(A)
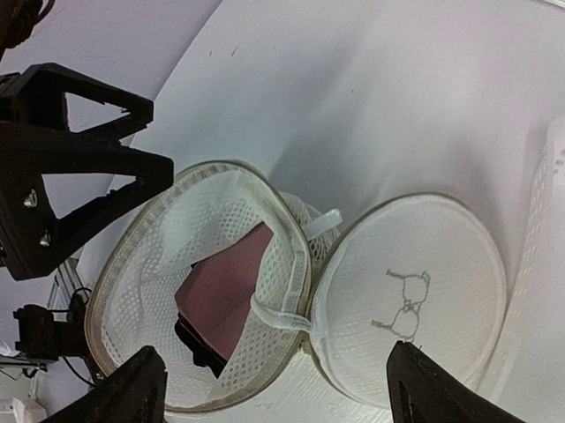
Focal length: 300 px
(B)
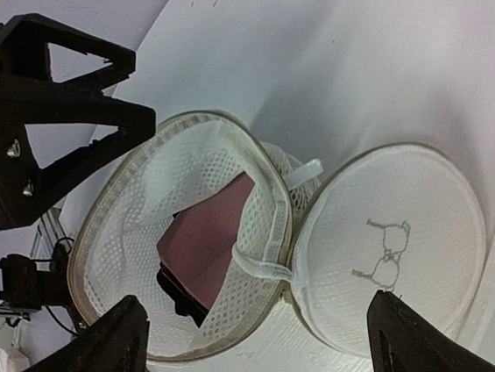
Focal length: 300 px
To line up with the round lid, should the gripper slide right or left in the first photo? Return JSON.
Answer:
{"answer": "right"}
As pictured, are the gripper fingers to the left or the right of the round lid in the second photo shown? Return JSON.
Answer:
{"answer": "left"}
